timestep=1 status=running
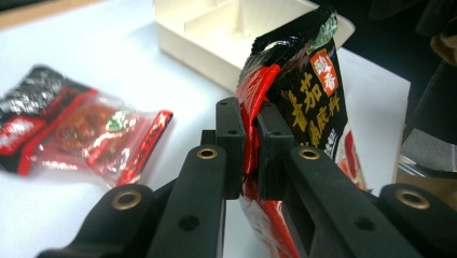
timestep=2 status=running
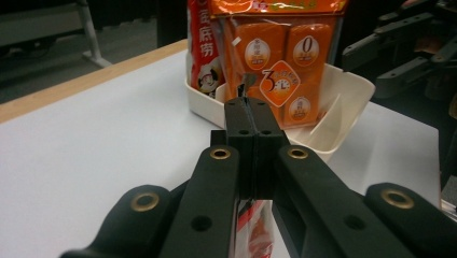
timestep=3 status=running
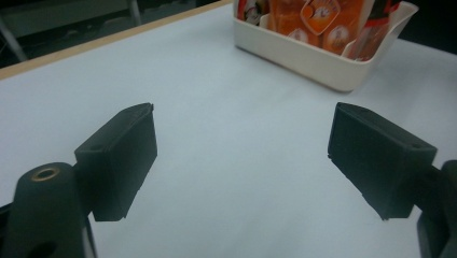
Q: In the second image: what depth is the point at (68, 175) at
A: 10.1 in
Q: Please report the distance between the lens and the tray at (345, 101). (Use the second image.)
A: 13.3 in
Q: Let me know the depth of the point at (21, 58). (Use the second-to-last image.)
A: 64.0 in
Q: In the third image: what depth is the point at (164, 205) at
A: 7.8 in
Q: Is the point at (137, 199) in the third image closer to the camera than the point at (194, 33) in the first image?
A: yes
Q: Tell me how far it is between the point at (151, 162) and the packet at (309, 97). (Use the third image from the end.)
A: 6.3 in
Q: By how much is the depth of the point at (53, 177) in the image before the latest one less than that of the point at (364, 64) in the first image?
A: 6.7 in
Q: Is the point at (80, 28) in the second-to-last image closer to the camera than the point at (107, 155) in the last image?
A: no
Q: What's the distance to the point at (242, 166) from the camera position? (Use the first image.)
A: 3.5 in
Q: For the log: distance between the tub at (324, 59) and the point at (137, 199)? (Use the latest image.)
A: 10.7 in
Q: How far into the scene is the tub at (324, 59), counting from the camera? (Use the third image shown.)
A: 11.9 in
